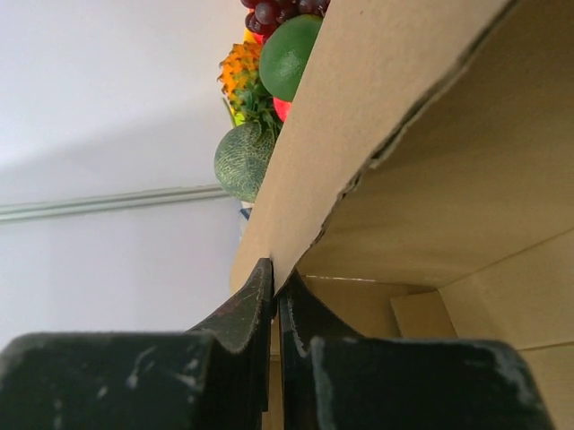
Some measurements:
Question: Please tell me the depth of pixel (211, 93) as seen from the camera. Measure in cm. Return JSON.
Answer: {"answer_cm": 64.6}

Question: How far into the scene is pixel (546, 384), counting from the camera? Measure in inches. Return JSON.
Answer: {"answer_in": 8.4}

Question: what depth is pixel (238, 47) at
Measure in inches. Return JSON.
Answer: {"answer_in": 18.8}

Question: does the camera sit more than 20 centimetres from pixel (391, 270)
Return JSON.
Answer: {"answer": true}

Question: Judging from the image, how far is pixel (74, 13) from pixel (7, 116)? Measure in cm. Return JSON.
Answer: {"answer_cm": 23.7}

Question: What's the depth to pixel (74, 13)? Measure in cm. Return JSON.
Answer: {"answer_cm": 45.8}

